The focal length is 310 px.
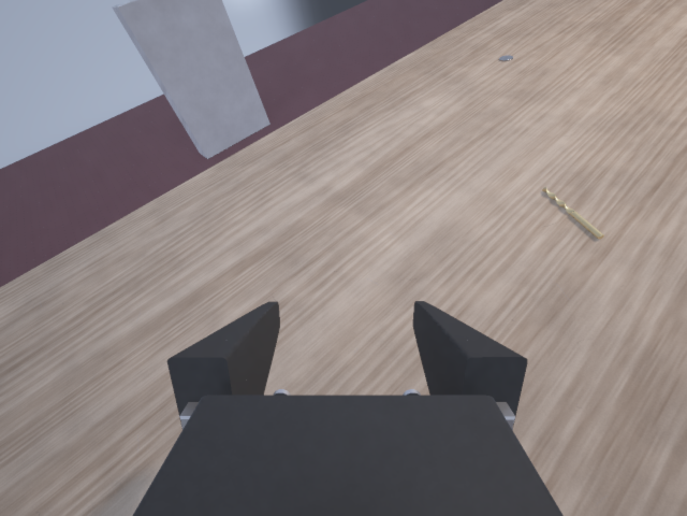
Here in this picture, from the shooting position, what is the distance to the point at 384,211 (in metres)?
0.321

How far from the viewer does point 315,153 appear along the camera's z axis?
43.0cm

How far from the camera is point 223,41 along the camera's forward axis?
2.022 metres

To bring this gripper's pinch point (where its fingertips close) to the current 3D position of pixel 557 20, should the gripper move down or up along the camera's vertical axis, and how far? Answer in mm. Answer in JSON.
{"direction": "up", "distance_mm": 455}

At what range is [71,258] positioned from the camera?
0.383 meters

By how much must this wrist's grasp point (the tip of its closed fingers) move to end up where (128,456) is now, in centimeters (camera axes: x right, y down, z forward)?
(-14.7, 10.7, 6.1)

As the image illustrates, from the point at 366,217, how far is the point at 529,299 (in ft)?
0.533

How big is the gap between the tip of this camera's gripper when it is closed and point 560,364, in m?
0.146

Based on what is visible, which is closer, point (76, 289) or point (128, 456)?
point (128, 456)

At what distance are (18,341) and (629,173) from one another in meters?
0.603

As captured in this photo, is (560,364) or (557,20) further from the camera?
(557,20)

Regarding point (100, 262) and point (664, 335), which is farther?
point (100, 262)

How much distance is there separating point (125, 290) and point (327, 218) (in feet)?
0.733

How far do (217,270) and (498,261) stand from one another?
26.1 centimetres

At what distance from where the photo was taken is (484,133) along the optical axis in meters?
0.376

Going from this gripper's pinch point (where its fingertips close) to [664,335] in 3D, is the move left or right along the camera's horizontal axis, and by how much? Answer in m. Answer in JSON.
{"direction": "right", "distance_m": 0.197}

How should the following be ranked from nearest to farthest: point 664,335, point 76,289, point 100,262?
point 664,335
point 76,289
point 100,262

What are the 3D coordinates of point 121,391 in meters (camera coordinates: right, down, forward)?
(-0.174, 0.105, 0.245)

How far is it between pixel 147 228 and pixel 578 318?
0.450 m

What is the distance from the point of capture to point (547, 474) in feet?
0.528

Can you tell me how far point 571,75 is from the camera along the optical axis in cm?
42.4

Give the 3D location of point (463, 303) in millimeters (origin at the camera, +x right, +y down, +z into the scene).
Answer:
(90, 34, 234)

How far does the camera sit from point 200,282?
309 millimetres

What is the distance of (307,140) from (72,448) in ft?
1.360

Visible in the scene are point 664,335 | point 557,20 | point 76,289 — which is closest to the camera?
point 664,335

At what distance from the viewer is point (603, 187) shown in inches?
11.07

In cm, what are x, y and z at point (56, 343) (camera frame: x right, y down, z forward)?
(-27.1, 8.1, 29.4)
